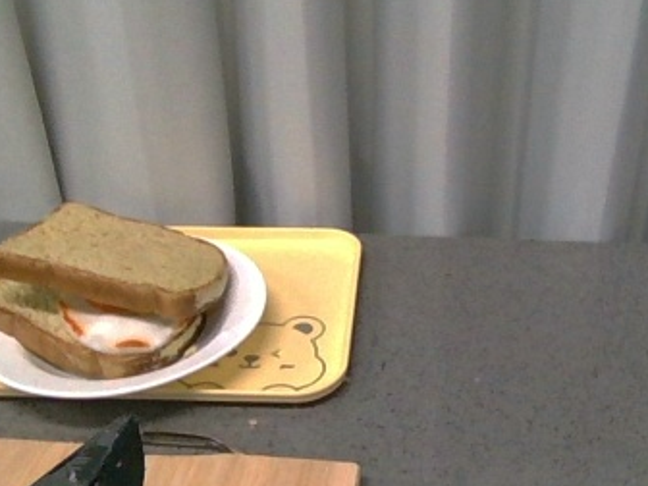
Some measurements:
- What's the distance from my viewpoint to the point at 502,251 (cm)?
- It's roughly 68.8 centimeters from the lens.
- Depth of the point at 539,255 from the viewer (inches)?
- Close to 26.7 inches.
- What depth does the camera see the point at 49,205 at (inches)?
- I'd estimate 29.6 inches.
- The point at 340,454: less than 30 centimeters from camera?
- no
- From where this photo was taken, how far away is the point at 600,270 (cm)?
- Close to 65.2 centimeters.
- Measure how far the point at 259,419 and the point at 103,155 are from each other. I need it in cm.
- ~33.0 centimeters
